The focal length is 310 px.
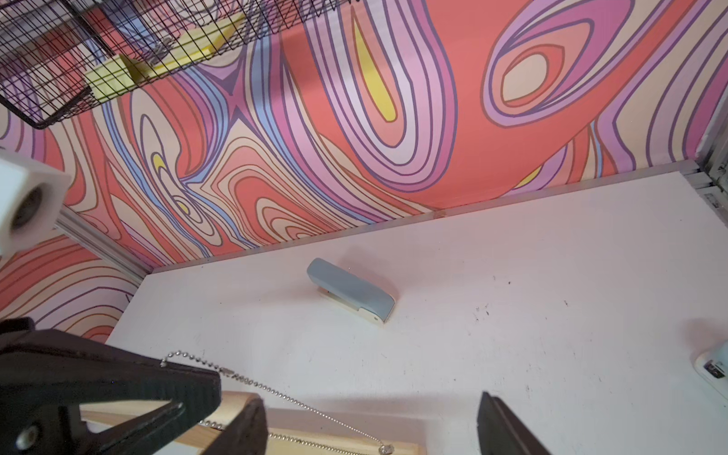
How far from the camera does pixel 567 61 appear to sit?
404 millimetres

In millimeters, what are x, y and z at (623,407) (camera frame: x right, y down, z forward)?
(273, 176, 301)

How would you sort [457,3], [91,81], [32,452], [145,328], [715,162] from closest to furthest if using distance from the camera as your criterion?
1. [32,452]
2. [91,81]
3. [457,3]
4. [715,162]
5. [145,328]

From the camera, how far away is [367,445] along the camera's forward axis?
0.348 meters

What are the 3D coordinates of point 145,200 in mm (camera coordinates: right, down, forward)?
(-462, -52, 671)

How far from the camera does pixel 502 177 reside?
1.753 feet

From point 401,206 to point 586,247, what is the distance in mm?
311

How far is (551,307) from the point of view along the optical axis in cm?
39.1

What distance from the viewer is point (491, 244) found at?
0.487 metres

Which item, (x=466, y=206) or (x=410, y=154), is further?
(x=466, y=206)

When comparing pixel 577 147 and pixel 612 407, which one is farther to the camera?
pixel 577 147

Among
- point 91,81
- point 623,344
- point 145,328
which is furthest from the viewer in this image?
point 145,328

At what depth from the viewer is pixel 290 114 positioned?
0.505 metres

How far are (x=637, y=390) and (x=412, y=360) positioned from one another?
9.80 inches

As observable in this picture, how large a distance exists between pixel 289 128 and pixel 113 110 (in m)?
0.295

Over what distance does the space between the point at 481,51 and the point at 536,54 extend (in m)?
0.072

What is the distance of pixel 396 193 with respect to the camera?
1.923 feet

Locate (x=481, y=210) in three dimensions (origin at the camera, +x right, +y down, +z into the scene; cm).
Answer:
(21.5, -2.8, 55.0)

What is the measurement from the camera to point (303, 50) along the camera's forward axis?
0.436 metres

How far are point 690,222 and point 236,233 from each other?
0.797 metres

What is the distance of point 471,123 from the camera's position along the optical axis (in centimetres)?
47.8

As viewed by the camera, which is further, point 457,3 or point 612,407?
point 457,3

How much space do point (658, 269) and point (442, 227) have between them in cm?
29.7
